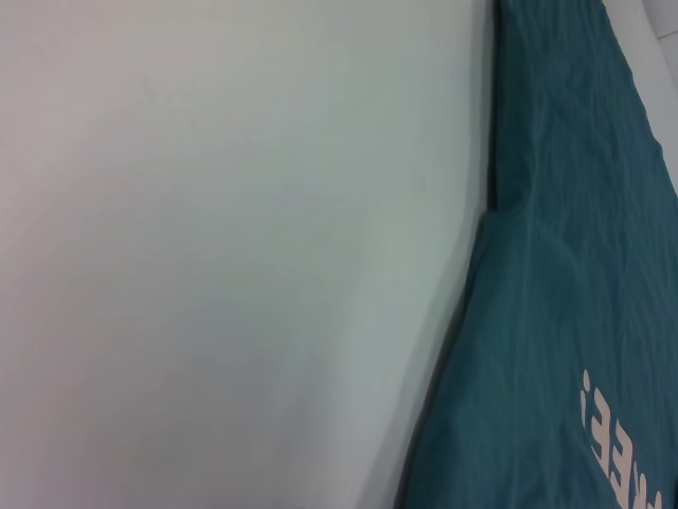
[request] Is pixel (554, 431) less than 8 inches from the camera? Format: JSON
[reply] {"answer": false}
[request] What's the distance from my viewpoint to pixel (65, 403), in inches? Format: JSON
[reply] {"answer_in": 5.0}
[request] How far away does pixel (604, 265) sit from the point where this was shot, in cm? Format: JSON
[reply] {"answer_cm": 47.9}
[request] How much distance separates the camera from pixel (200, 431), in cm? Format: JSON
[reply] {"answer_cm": 15.4}
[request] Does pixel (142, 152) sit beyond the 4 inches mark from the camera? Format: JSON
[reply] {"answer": true}
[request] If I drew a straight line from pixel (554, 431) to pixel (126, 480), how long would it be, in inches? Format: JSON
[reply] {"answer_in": 9.9}
